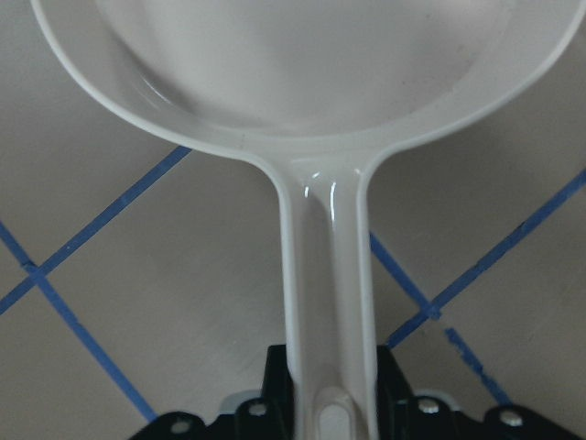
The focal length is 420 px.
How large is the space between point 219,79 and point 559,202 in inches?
12.33

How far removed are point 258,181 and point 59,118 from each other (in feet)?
0.59

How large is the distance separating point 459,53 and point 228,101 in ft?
0.35

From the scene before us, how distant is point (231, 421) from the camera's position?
0.378ft

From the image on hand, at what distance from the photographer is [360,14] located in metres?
0.20

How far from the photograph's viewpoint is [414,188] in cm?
36.5

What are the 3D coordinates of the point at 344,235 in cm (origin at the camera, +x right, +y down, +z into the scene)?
(1.7, 0.5, 14.4)

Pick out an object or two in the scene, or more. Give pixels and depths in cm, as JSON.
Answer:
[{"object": "empty white dustpan", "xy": [302, 72], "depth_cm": 20.0}]

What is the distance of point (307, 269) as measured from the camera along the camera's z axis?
0.477ft

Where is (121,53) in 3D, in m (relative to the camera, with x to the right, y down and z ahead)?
(-0.078, -0.075, 0.189)

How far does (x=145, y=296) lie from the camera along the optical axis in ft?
1.20

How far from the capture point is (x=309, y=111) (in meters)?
0.20

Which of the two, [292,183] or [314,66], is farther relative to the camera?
[314,66]

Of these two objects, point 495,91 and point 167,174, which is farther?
point 167,174

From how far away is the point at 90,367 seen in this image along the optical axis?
1.207 ft

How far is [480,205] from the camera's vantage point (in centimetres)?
36.4

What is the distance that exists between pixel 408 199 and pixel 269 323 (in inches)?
6.31

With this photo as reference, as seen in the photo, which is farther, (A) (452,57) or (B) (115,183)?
(B) (115,183)
